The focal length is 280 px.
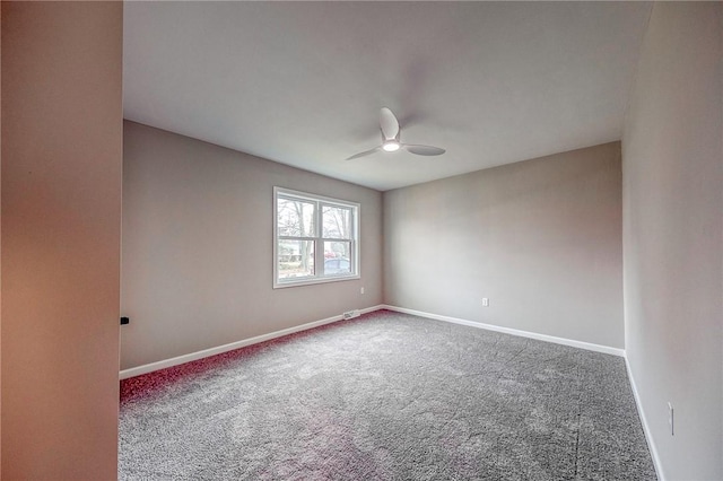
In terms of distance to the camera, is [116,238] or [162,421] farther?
[162,421]

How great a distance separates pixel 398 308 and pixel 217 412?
3.80 meters

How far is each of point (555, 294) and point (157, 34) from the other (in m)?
4.66

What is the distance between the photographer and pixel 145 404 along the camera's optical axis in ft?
7.34

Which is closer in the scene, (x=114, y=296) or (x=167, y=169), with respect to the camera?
(x=114, y=296)

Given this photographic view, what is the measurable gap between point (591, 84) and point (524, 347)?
9.35 feet

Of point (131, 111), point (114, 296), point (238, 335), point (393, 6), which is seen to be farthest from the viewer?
point (238, 335)

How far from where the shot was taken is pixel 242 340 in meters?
3.54

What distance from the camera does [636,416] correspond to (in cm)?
206

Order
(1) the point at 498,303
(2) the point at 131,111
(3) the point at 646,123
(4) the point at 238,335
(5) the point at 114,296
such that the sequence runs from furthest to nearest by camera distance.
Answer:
(1) the point at 498,303, (4) the point at 238,335, (2) the point at 131,111, (3) the point at 646,123, (5) the point at 114,296

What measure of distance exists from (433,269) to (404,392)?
9.18 feet

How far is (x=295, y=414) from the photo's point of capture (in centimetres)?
210

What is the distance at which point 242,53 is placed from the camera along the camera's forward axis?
6.03 ft

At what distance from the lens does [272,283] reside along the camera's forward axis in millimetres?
3900

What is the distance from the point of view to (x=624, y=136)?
2.86 m

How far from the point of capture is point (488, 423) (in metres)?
1.98

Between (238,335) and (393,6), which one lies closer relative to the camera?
(393,6)

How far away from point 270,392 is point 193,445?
0.70 meters

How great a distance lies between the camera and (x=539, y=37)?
66.8 inches

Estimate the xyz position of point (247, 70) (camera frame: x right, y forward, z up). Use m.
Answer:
(-0.80, 2.01, 1.20)

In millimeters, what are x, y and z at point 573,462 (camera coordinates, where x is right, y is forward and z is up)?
(1219, 1637, -1278)

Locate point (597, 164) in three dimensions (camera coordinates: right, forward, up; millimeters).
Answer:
(2814, 3396, 911)

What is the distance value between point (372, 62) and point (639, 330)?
2.75 meters
